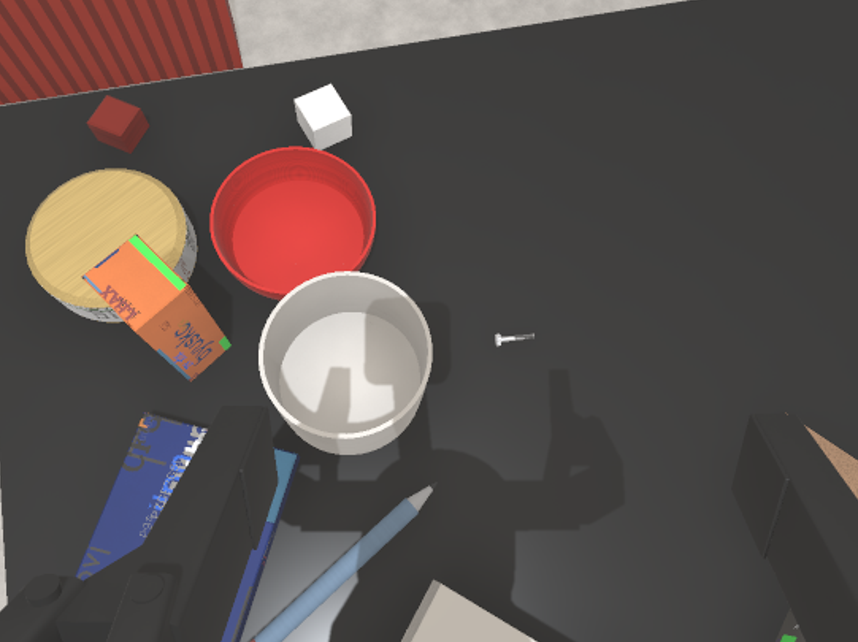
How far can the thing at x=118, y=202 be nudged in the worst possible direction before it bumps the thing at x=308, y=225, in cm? Roughly 1.4cm
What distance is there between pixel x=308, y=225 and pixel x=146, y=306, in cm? Roughly 14.1cm
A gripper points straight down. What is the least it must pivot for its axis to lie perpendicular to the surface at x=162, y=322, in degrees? Roughly 90°
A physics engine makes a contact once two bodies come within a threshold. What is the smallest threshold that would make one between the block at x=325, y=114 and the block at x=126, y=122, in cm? Roughly 9.3cm
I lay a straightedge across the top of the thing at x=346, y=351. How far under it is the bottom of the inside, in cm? Roughly 6.0cm
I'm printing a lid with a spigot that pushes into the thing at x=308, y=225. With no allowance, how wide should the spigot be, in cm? Roughly 9.0cm
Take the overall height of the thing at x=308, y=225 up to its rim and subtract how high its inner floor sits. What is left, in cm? Roughly 2.8cm
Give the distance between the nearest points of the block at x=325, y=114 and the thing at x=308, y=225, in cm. Roughly 1.8cm
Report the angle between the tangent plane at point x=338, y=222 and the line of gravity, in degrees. Roughly 90°
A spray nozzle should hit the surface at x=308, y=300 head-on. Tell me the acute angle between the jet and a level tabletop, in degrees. Roughly 0°
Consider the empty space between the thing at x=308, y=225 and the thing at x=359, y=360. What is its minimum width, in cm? Roughly 0.5cm
